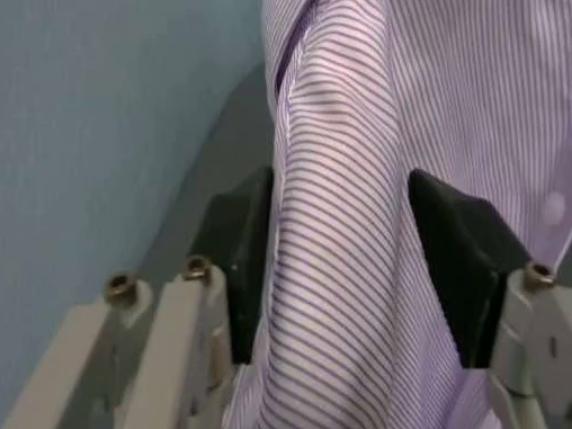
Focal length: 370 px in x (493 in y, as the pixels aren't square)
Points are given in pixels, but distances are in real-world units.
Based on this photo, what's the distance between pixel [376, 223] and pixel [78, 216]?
43.3 cm
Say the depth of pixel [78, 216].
45.8 cm
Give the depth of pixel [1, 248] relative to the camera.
38.4 cm
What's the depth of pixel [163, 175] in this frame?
58.0 cm
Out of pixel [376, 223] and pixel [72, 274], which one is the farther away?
pixel [72, 274]
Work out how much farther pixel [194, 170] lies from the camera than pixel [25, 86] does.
22.9 cm
